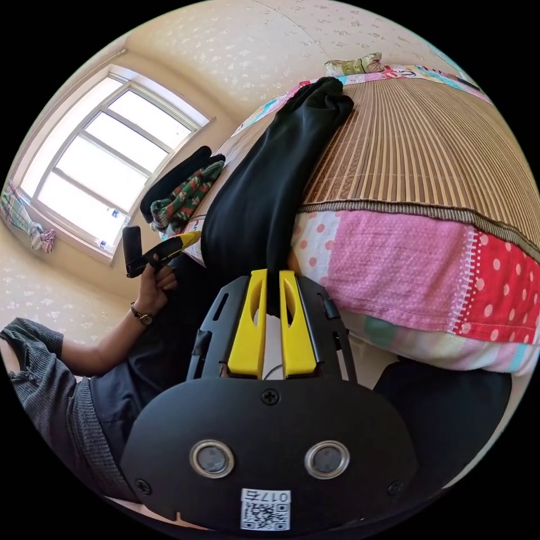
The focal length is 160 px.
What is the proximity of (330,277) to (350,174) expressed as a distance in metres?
0.12

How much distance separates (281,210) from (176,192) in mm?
481

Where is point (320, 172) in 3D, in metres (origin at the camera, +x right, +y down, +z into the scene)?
(0.065, -0.137, 0.177)

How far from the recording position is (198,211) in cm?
42.0

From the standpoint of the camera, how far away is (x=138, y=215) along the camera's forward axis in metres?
1.13

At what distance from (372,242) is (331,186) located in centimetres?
8.6

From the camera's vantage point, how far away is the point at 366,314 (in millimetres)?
115

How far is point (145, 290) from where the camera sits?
0.898 feet

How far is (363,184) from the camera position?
4.86 inches

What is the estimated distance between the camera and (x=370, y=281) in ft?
0.35

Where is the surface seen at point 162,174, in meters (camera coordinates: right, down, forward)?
(-1.036, -0.983, 1.119)

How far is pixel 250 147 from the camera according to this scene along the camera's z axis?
1.390ft

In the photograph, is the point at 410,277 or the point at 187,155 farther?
the point at 187,155

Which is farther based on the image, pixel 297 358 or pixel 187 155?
pixel 187 155

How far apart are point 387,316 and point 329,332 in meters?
0.07

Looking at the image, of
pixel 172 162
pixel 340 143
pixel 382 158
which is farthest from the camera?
pixel 172 162

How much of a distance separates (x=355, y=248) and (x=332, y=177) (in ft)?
0.34

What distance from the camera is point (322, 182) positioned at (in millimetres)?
164

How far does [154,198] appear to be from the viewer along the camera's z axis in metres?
0.40

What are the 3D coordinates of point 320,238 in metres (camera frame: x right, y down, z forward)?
(0.046, -0.035, 0.139)

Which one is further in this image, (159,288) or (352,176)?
(159,288)

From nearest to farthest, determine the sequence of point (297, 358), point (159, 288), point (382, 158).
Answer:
1. point (297, 358)
2. point (382, 158)
3. point (159, 288)

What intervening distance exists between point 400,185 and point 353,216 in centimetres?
5.7
